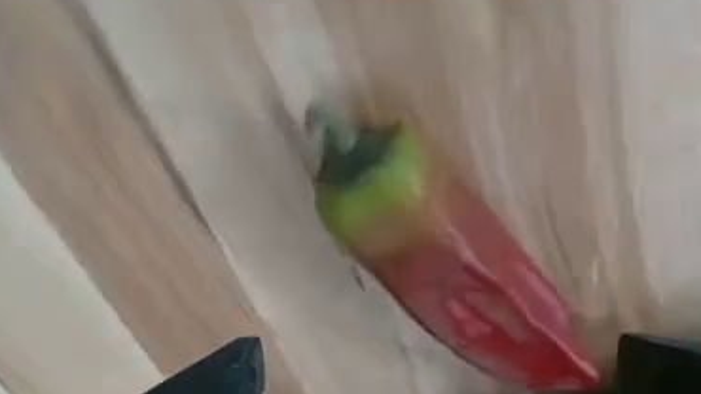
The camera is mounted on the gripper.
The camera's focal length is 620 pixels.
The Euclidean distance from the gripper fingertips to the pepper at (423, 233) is 7 cm.
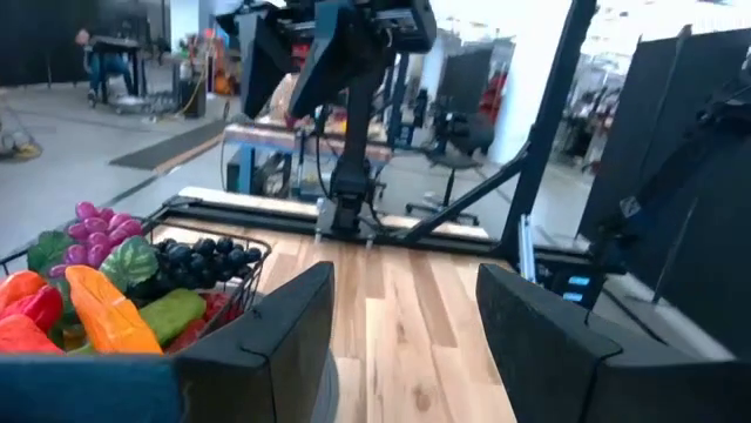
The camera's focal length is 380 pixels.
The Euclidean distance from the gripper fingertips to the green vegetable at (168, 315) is 31 cm.
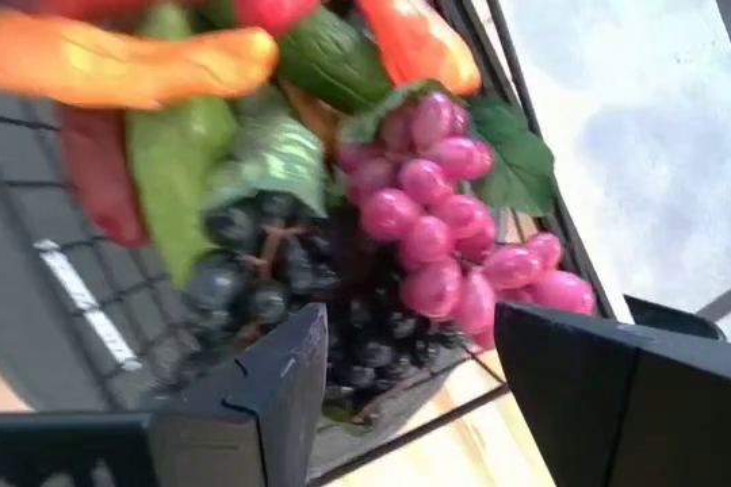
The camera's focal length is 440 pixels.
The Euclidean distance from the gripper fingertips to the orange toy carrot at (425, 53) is 14 cm.
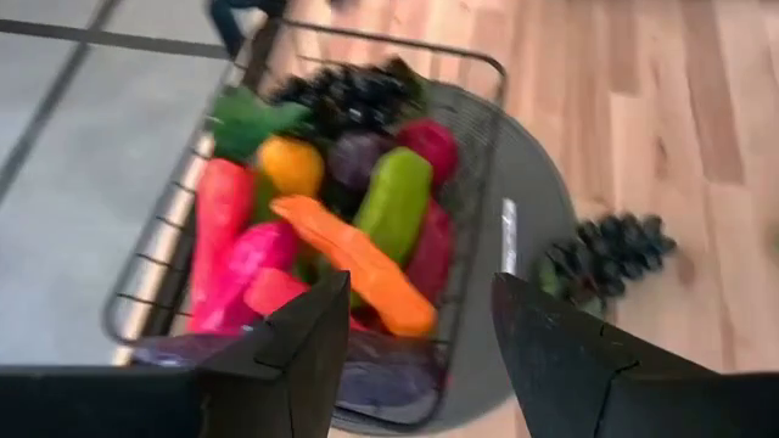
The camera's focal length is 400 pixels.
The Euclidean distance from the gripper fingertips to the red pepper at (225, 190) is 23 cm.
